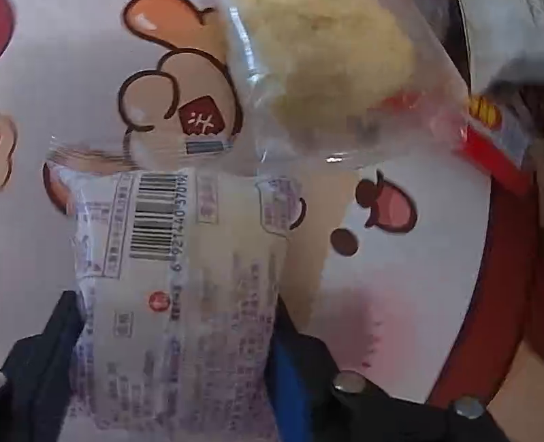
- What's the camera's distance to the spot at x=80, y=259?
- 9.3 centimeters
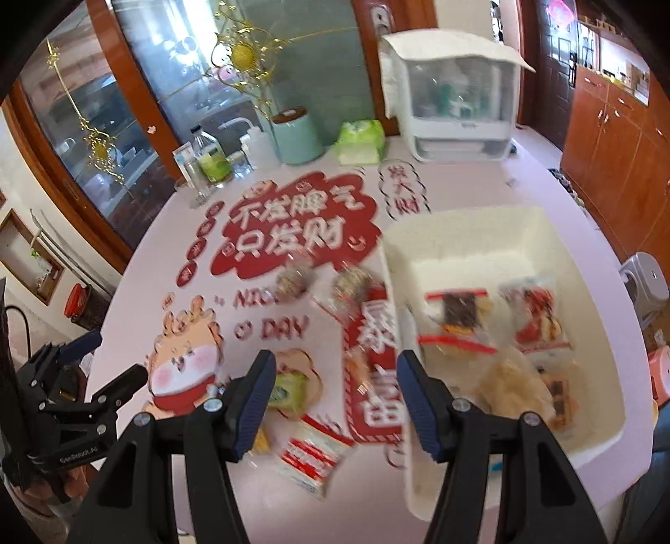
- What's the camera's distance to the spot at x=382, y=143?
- 50.3 centimeters
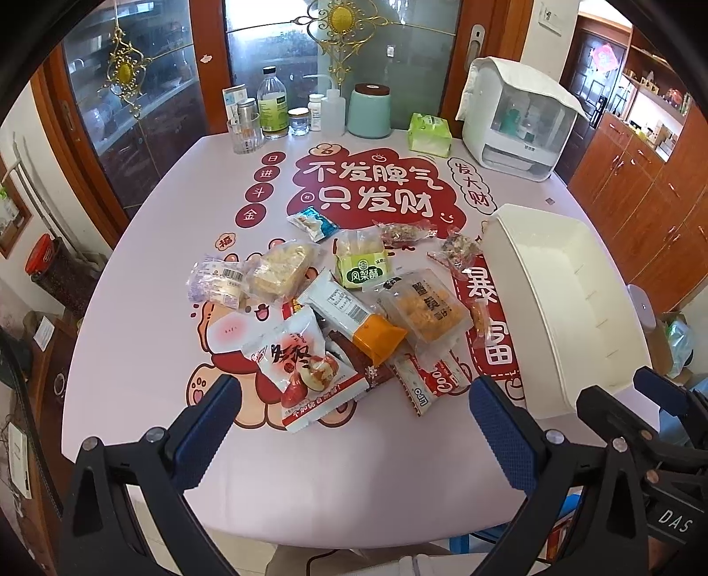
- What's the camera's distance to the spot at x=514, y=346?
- 31.3 centimeters
